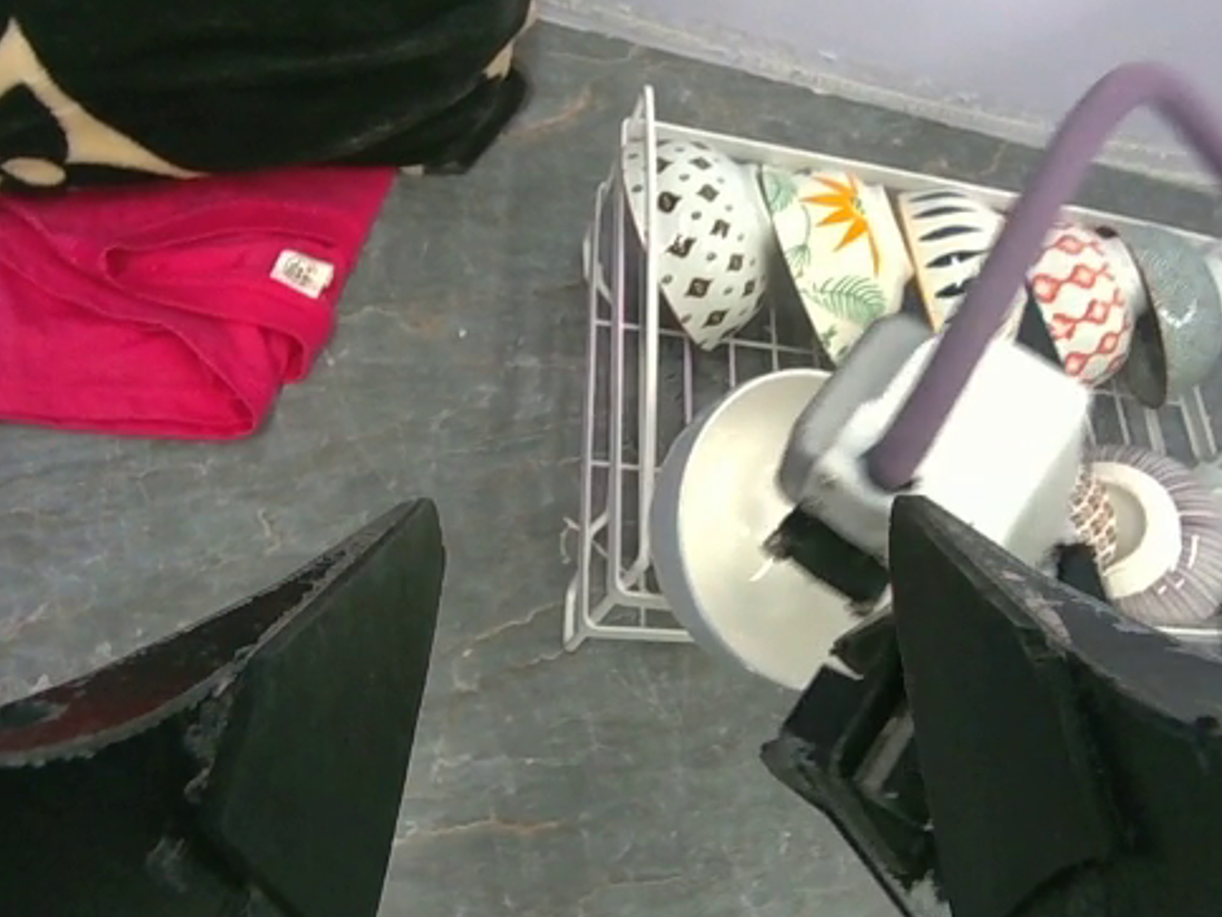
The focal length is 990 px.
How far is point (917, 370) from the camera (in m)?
0.183
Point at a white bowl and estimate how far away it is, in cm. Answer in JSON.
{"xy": [725, 534], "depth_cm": 34.9}
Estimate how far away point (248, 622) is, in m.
0.097
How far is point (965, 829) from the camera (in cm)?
11.0
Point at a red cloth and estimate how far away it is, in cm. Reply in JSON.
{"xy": [132, 294], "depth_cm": 48.3}
